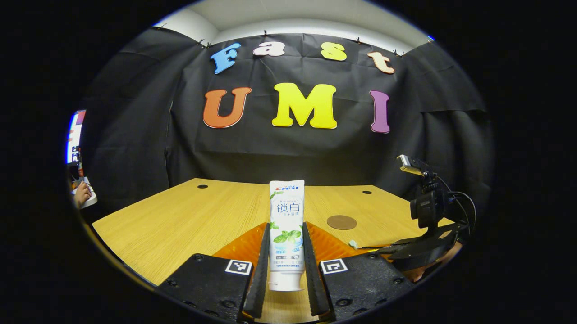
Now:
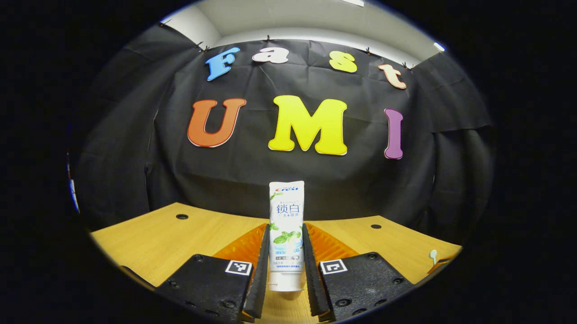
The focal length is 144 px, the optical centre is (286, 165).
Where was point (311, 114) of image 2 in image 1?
[305, 97]
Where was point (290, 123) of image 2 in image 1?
[289, 105]
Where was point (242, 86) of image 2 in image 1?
[247, 76]
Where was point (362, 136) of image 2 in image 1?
[350, 113]
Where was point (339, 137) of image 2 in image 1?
[329, 114]
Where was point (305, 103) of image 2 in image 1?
[300, 88]
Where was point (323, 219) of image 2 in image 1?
[319, 185]
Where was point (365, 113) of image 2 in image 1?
[353, 94]
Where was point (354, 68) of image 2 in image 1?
[344, 57]
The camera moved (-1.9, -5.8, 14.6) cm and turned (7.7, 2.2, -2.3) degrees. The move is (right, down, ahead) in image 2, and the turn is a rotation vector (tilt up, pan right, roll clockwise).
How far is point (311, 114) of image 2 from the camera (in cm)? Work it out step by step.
Same point in image 1: (305, 97)
Lens distortion: too large to triangulate
Depth ≈ 59.1 cm
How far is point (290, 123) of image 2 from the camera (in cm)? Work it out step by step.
Same point in image 1: (289, 105)
Lens distortion: too large to triangulate
Depth ≈ 58.3 cm
